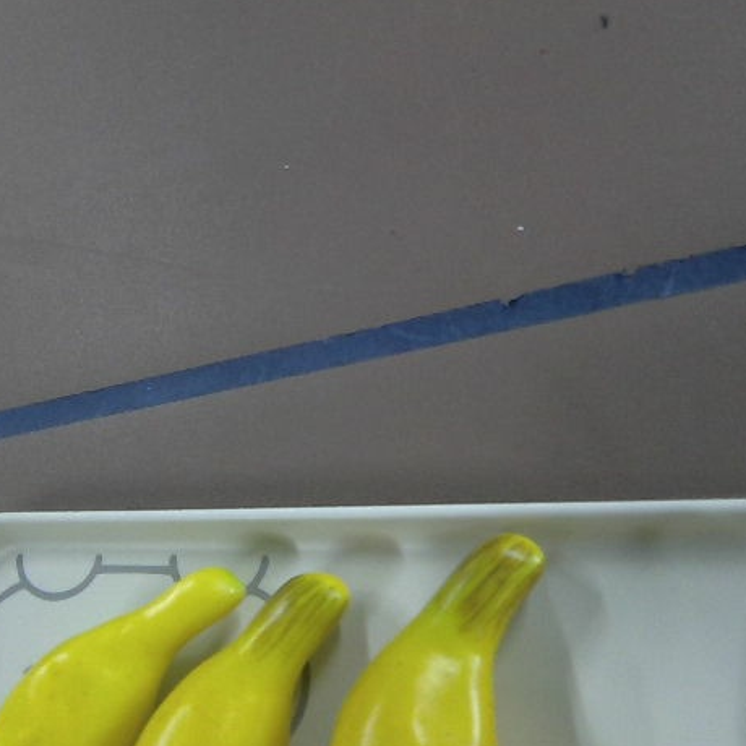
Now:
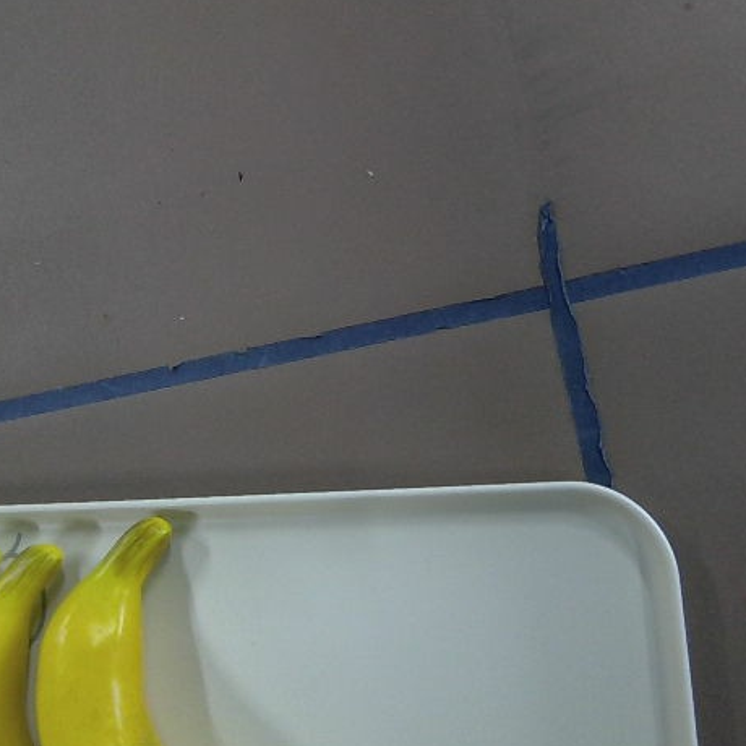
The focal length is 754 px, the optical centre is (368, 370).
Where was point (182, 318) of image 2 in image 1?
[520, 229]
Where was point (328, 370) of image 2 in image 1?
out of view
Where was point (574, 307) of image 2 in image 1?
out of view
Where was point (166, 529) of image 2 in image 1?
[538, 556]
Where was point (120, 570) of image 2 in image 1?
[468, 622]
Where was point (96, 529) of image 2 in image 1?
[393, 553]
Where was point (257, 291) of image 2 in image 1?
[647, 181]
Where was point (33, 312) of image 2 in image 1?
[281, 232]
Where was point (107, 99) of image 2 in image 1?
out of view
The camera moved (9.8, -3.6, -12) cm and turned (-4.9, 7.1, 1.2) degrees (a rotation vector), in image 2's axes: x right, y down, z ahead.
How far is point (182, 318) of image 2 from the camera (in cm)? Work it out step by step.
Match in image 1: (520, 229)
Lens distortion: small
With the camera's turn undone = (520, 229) rotated by (4.9, -7.1, -1.2) degrees = (423, 162)
Disparity in x = 423 - 182 = 241 px
Pixels from centre = 423 - 368 = 55 px
Depth = (focal length * move right - pixels from centre * move ahead) / disparity = (754 * 9.8 - 55 * (-12)) / 241 = (7389.2 - (-660)) / 241 = 8049.2 / 241 = 33.4 cm
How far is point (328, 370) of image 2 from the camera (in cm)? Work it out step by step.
Match in image 1: out of view, so can't triangulate
Estimated depth: about 31.5 cm
